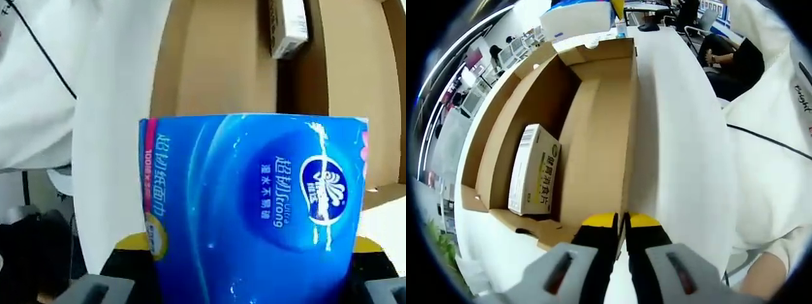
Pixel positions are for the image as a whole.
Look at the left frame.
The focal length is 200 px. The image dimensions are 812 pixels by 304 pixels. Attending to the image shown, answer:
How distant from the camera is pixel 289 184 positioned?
5.9 cm

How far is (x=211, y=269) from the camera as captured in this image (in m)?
0.062

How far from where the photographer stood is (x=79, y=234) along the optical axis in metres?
0.272

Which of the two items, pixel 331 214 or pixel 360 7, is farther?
pixel 360 7

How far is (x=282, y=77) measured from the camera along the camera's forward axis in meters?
0.240

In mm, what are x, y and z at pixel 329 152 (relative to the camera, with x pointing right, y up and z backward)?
(42, -1, -59)

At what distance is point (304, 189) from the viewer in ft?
0.189

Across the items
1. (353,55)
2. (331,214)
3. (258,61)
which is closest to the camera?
(331,214)

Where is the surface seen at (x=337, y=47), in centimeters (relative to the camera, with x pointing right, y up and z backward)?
(13.0, 10.5, -15.1)

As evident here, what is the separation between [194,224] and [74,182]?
0.286 m

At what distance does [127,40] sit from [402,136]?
16.31 inches

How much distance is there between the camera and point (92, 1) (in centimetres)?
27.0

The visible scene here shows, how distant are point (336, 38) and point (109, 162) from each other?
1.030ft

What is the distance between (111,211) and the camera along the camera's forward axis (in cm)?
26.6

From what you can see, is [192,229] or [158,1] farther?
[158,1]

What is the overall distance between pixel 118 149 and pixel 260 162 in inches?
9.47

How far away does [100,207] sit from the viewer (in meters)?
0.267
